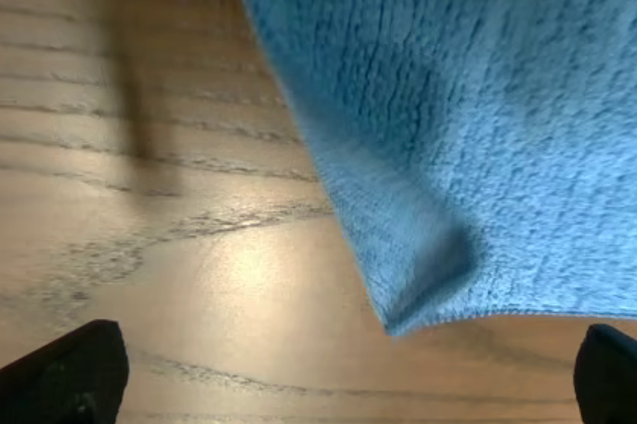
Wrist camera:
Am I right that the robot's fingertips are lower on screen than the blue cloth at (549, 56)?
Yes
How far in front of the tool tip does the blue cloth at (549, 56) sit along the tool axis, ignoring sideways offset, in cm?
5.2 cm
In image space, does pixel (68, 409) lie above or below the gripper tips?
Below
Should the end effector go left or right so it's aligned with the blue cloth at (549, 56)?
Right
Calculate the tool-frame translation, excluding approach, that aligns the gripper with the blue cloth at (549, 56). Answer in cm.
5.2 cm to the right, then 4.4 cm up
